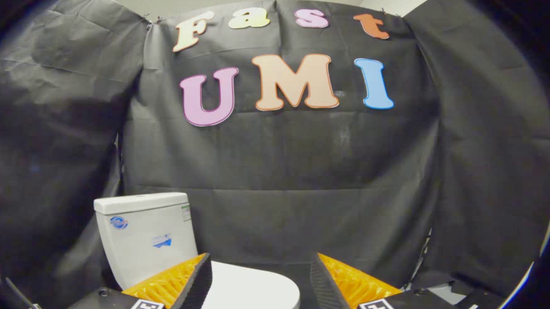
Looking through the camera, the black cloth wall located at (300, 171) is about 0.815 m away.
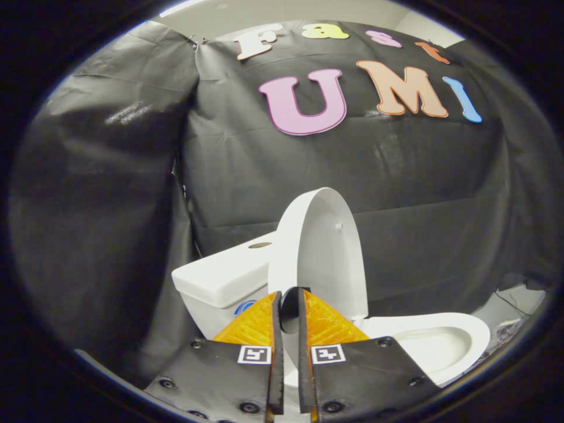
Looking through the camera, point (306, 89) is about 0.568 m away.
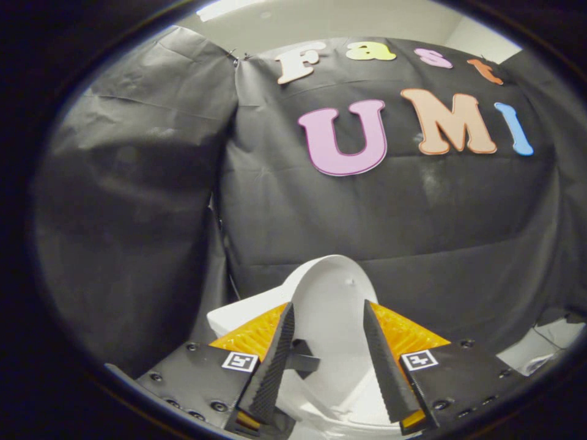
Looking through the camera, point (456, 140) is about 0.450 m away.
